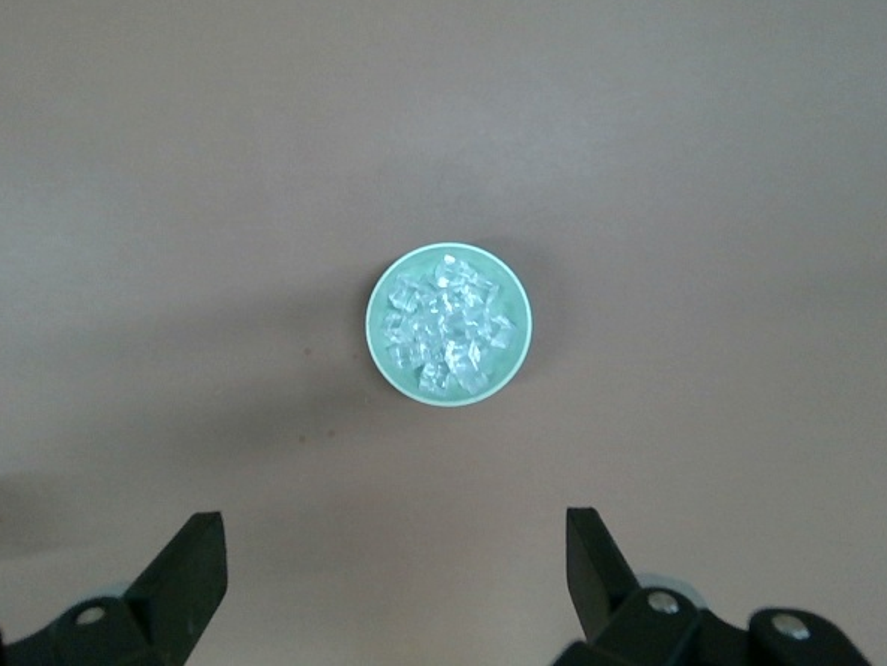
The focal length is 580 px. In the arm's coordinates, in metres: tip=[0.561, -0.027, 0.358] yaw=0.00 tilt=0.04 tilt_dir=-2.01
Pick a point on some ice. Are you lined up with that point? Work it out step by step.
Ice: pixel (446, 328)
Going straight down, the gripper lands at: (423, 322)
Gap right in the picture ≈ 0.019 m
Gap up in the picture ≈ -0.004 m
Picture right, in the arm's axes = (cos(yaw), sin(yaw)) = (cos(0.00), sin(0.00)) = (1.000, 0.000)
Picture up, in the arm's axes = (-sin(yaw), cos(yaw)) = (0.000, 1.000)
Move = gap right · picture right + gap up · picture up = 0.019 · (1.000, 0.000) + (-0.004) · (0.000, 1.000) = (0.019, -0.004) m
Target = tip + move = (0.561, -0.027) + (0.019, -0.004) = (0.580, -0.031) m
Distance to move = √(0.019² + (-0.004)²) = 0.019 m
Lined up (within 0.02 m)? 0.019 < 0.02, so yes
